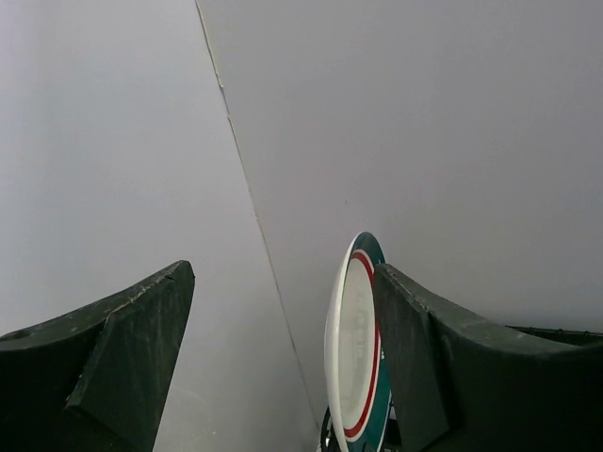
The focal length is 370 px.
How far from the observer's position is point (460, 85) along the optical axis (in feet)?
1.00

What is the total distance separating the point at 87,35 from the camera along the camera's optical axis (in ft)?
0.80

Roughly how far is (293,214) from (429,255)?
15.1 centimetres

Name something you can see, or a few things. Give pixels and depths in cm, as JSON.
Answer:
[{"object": "plate", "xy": [353, 358], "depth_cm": 35.3}]

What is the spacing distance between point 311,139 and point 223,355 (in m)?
0.23

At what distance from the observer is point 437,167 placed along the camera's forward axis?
0.34 m

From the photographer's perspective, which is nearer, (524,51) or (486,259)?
(524,51)

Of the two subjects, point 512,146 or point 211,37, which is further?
point 211,37

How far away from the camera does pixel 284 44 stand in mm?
336

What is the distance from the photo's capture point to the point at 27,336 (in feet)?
0.25

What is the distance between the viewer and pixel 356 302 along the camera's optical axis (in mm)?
362

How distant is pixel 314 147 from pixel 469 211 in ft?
0.53

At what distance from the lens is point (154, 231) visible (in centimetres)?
29.4

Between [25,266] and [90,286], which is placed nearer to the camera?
[25,266]

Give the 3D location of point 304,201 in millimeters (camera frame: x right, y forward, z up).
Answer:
(11, 402, 30)

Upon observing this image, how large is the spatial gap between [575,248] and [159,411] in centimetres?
36.6

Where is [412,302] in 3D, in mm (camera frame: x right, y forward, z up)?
(32, 99, -20)

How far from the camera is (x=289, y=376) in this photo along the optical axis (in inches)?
19.64
